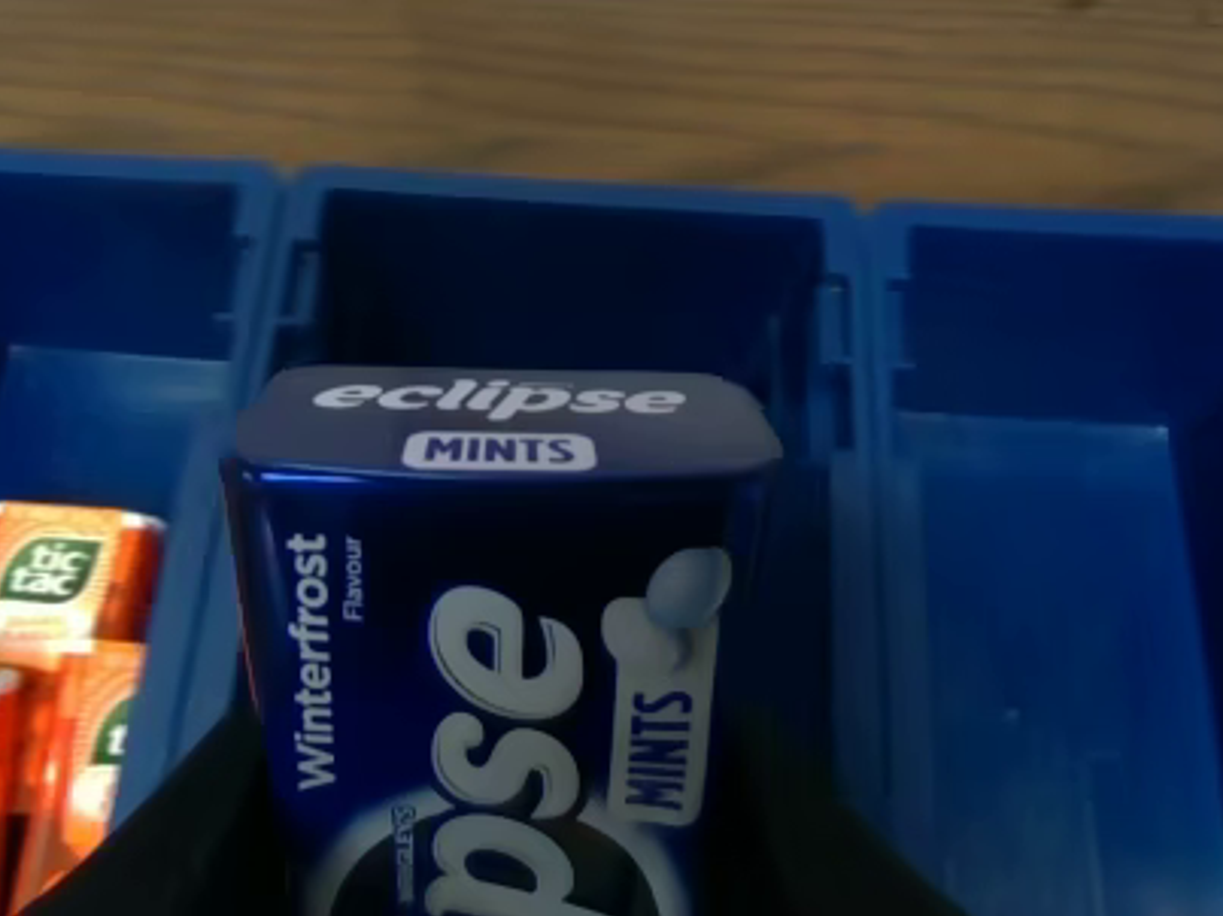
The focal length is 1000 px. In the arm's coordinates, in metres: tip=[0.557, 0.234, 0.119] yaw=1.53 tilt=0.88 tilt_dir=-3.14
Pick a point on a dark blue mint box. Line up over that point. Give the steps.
Dark blue mint box: pixel (502, 620)
Going straight down, the gripper lands at: (525, 687)
Error right in the picture ≈ 0.000 m
Error up in the picture ≈ 0.001 m
Picture right, in the arm's axes = (cos(yaw), sin(yaw)) = (cos(1.53), sin(1.53)) = (0.041, 0.999)
Picture up, in the arm's axes = (-sin(yaw), cos(yaw)) = (-0.999, 0.041)
Move = error right · picture right + error up · picture up = 0.000 · (0.041, 0.999) + 0.001 · (-0.999, 0.041) = (-0.001, 0.000) m
Goal = tip + move = (0.557, 0.234) + (-0.001, 0.000) = (0.556, 0.234) m
Distance to move = √((-0.001)² + 0.000²) = 0.001 m
Already lined up (within 0.02 m)? 0.001 < 0.02, so yes
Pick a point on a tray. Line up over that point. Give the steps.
Tray: pixel (1136, 438)
Going straight down, the gripper lands at: (525, 687)
Error right in the picture ≈ 0.133 m
Error up in the picture ≈ 0.067 m
Picture right, in the arm's axes = (cos(yaw), sin(yaw)) = (cos(1.53), sin(1.53)) = (0.041, 0.999)
Picture up, in the arm's axes = (-sin(yaw), cos(yaw)) = (-0.999, 0.041)
Move = error right · picture right + error up · picture up = 0.133 · (0.041, 0.999) + 0.067 · (-0.999, 0.041) = (-0.061, 0.136) m
Goal = tip + move = (0.557, 0.234) + (-0.061, 0.136) = (0.496, 0.370) m
Distance to move = √((-0.061)² + 0.136²) = 0.149 m
Already lined up (within 0.02 m)? 0.149 ≥ 0.02, so no
